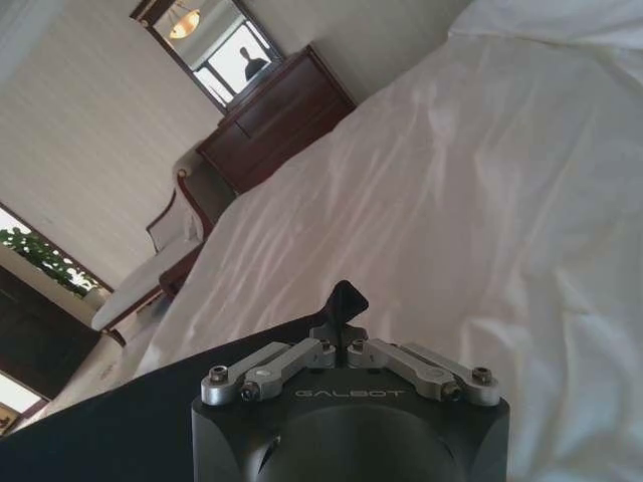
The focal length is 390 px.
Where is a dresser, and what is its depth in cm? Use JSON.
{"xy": [295, 105], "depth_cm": 283.9}
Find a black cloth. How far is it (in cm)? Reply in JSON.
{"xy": [255, 64], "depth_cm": 311.5}
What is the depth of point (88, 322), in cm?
472.9
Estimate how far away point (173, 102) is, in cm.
330.0
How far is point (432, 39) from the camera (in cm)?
302.8
